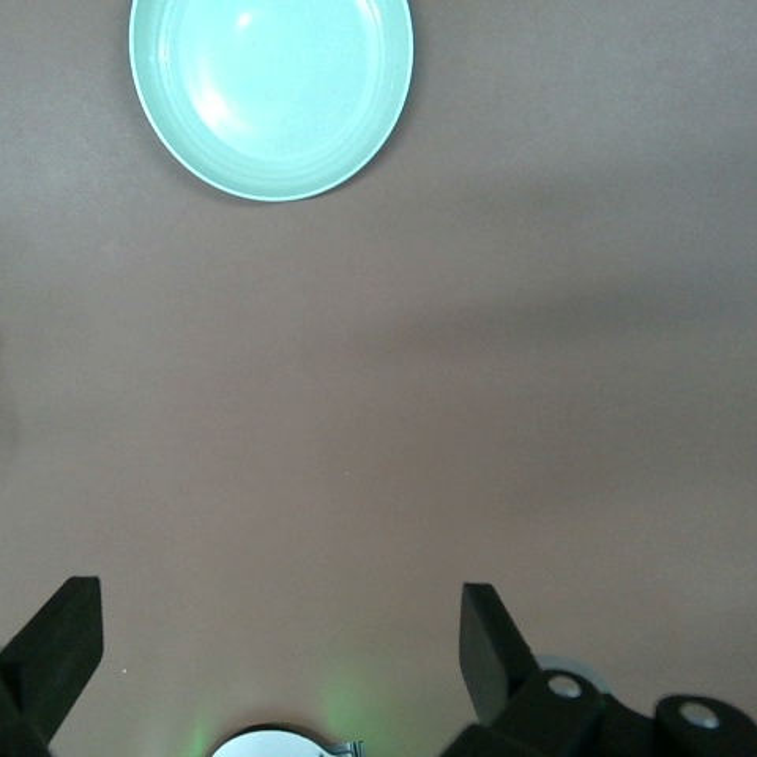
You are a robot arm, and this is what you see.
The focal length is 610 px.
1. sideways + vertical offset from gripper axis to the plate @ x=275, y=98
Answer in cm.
left: 2.4 / up: 25.0
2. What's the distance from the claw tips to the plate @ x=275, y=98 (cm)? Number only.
40.2
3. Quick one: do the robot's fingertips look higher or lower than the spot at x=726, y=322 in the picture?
lower
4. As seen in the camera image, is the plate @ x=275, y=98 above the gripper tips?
yes
